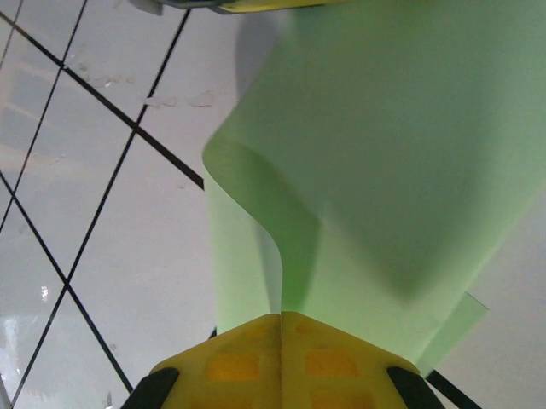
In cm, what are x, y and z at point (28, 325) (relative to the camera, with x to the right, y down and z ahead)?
(-15.6, 7.6, 21.4)

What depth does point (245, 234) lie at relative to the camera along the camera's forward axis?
0.418 ft

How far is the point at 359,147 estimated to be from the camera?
0.350ft

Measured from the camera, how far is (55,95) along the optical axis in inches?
8.71

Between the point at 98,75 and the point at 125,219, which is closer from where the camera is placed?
the point at 125,219

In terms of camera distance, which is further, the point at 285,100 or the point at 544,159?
the point at 285,100

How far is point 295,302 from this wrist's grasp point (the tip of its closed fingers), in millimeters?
22

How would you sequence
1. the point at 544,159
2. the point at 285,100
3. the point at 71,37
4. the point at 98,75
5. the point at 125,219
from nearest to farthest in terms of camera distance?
the point at 544,159
the point at 285,100
the point at 125,219
the point at 98,75
the point at 71,37

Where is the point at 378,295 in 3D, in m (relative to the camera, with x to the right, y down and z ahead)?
(0.031, 0.026, 0.100)

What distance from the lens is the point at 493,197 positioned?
8.6 cm

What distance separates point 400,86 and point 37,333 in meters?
0.242

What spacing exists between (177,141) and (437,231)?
4.45 inches

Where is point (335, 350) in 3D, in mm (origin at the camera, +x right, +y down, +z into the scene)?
(13, 30, 70)

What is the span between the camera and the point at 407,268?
0.096m

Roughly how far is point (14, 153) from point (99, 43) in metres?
0.119

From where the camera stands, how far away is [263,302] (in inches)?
4.75

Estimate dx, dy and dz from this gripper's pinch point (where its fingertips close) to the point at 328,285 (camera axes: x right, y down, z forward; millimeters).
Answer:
(16, -9, 15)

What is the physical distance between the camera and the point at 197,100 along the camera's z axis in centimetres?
14.8

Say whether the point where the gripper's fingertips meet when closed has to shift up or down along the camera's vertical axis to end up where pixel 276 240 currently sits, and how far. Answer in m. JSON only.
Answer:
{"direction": "up", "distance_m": 0.023}

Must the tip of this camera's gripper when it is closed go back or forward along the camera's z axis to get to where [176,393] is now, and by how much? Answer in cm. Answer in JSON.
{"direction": "back", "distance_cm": 3.6}

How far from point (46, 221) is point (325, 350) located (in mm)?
211

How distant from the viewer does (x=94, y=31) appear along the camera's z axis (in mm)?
202

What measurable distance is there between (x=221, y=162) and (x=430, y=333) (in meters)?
0.095

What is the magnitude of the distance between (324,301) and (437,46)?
84 millimetres

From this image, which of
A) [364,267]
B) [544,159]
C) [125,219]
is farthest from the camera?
[125,219]

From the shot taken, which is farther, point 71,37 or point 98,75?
point 71,37

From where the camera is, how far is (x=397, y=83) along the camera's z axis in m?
0.102
